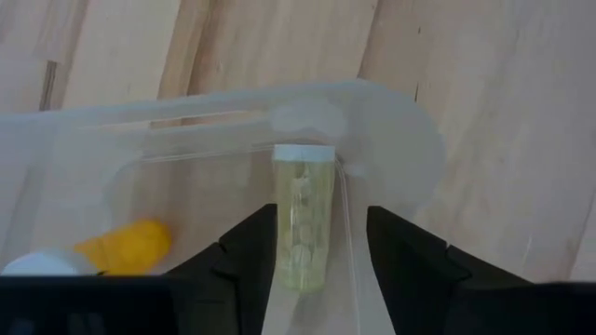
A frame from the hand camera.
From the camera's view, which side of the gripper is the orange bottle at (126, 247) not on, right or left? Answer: Right
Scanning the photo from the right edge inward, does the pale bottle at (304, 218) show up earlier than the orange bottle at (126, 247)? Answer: Yes
